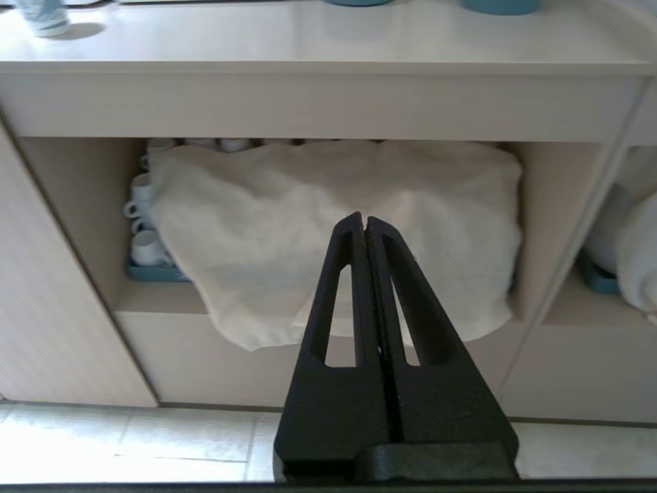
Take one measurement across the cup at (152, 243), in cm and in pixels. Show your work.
Physical size ≈ 7.2 cm
Opposite edges: (152, 230), (152, 265)
Size in pixels = 265 - 230 = 35 px
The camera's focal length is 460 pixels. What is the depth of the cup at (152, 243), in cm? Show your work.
Distance = focal length × physical size / size in pixels = 460 × 7.2 / 35 = 94.6 cm
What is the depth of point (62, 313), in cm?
88.2
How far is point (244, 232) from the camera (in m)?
0.860
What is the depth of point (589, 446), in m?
1.070
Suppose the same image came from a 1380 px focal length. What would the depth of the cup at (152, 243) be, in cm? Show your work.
Distance = focal length × physical size / size in pixels = 1380 × 7.2 / 35 = 283.9 cm
